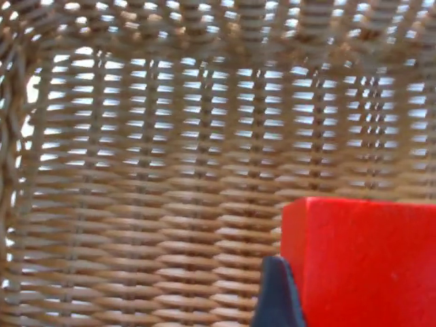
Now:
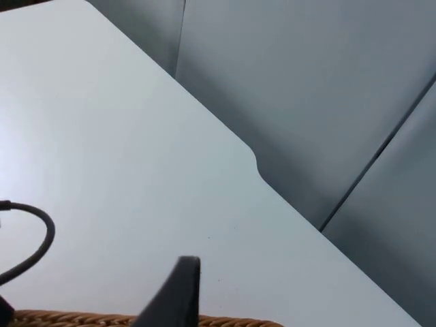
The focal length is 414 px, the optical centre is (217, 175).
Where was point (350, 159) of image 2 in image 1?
out of view
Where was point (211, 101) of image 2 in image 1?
out of view
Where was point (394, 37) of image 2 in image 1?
out of view
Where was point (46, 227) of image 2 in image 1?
out of view
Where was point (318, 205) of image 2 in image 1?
out of view
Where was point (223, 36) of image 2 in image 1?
out of view
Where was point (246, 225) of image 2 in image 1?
out of view
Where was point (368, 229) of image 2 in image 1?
out of view
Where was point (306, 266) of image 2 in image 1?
out of view
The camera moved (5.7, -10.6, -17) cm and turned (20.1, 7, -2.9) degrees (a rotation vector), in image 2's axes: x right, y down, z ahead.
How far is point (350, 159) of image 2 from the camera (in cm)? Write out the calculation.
In image 1: out of view, so can't triangulate
Depth by eye: about 56.0 cm
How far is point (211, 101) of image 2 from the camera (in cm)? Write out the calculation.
In image 1: out of view, so can't triangulate
Depth by eye: about 72.9 cm
